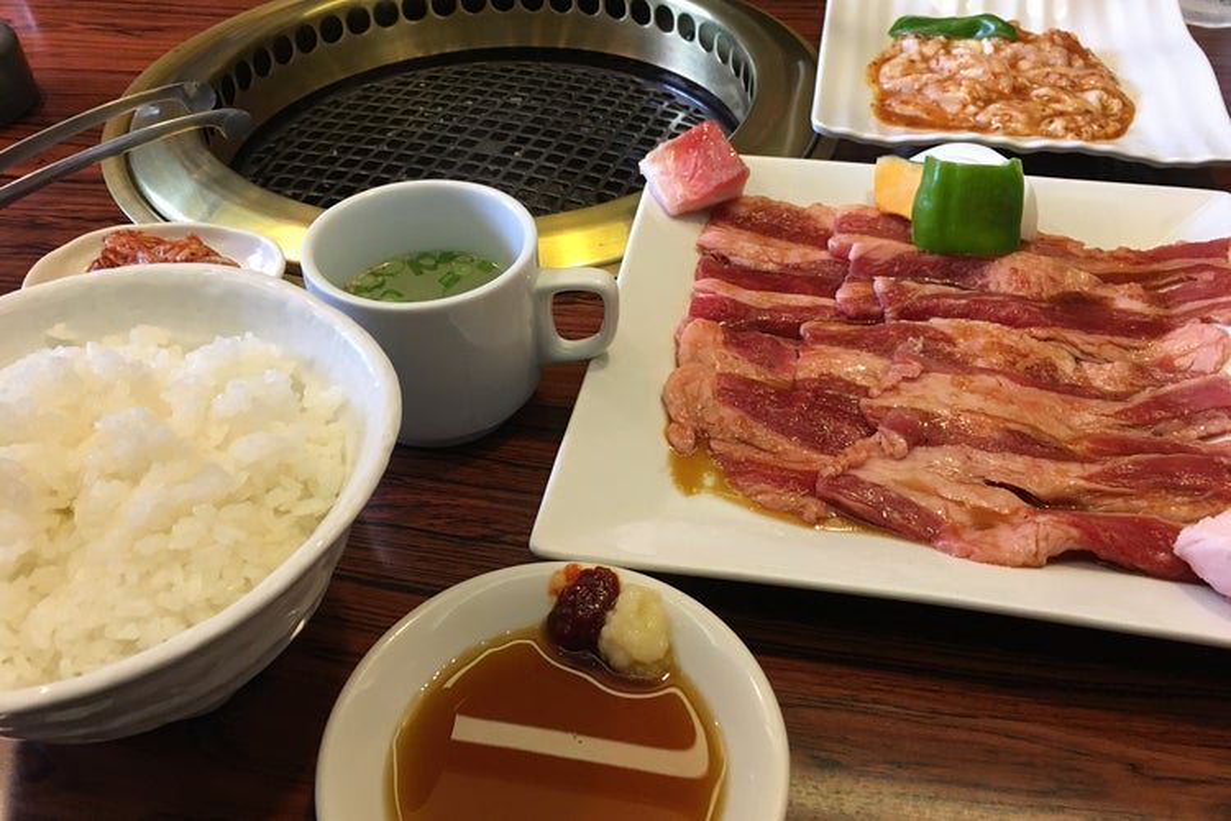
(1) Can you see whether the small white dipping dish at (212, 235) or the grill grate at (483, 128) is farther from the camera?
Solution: grill grate
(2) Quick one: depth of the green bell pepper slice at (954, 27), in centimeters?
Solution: 68.4
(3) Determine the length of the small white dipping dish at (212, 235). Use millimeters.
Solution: 100
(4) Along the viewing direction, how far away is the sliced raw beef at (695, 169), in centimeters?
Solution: 55.4
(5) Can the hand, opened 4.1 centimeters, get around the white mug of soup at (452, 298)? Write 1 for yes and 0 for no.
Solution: 0
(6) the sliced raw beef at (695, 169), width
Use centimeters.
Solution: 4.2
